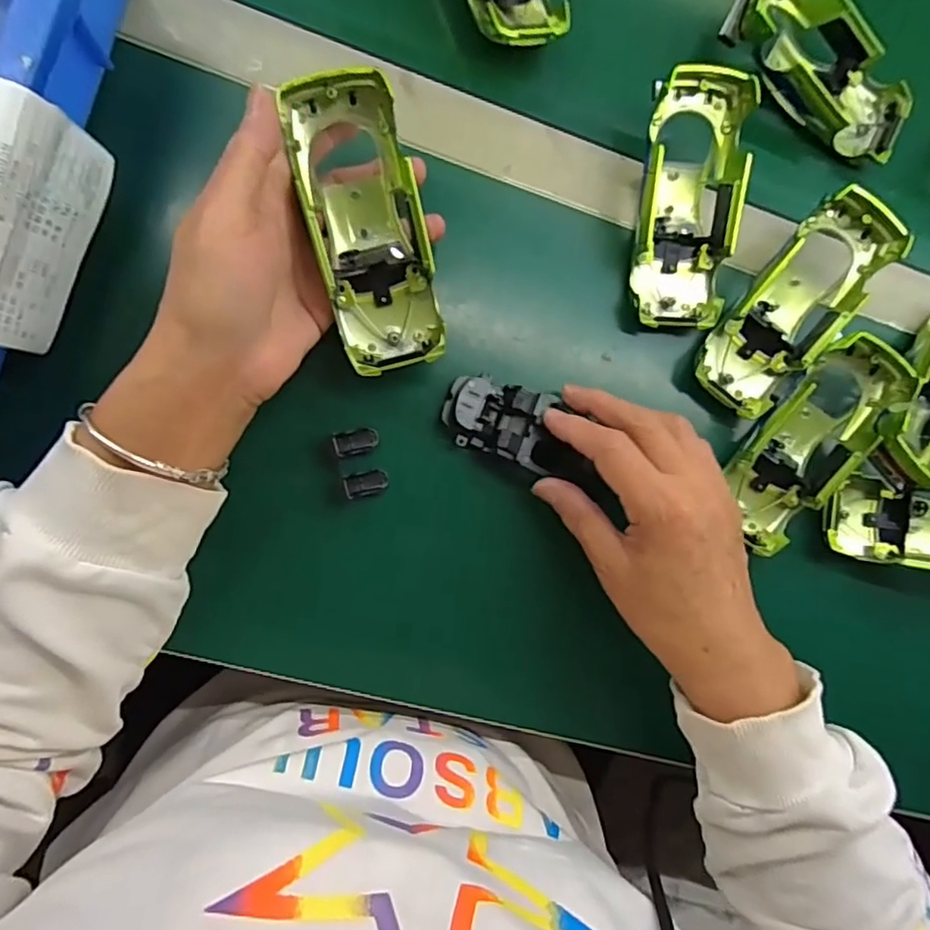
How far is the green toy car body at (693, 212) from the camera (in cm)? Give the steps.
Edges: (711, 64), (676, 329)
True size ≈ 15.2 cm
Apparent size = sqrt((711 - 676)^2 + (329 - 64)^2) = 267 px
Focal length ≈ 600 px
Depth = focal length * true size / apparent size = 600 * 15.2 / 267 = 34.2 cm
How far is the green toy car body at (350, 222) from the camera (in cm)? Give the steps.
Edges: (323, 72), (405, 367)
True size ≈ 15.2 cm
Apparent size = sqrt((405 - 323)^2 + (367 - 72)^2) = 306 px
Depth = focal length * true size / apparent size = 600 * 15.2 / 306 = 29.8 cm
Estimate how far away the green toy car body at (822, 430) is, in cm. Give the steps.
Edges: (907, 361), (745, 542)
True size ≈ 14.4 cm
Apparent size = sqrt((907 - 745)^2 + (542 - 361)^2) = 243 px
Depth = focal length * true size / apparent size = 600 * 14.4 / 243 = 35.6 cm
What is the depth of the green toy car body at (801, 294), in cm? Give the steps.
Edges: (885, 204), (719, 402)
True size ≈ 15.3 cm
Apparent size = sqrt((885 - 719)^2 + (402 - 204)^2) = 258 px
Depth = focal length * true size / apparent size = 600 * 15.3 / 258 = 35.6 cm
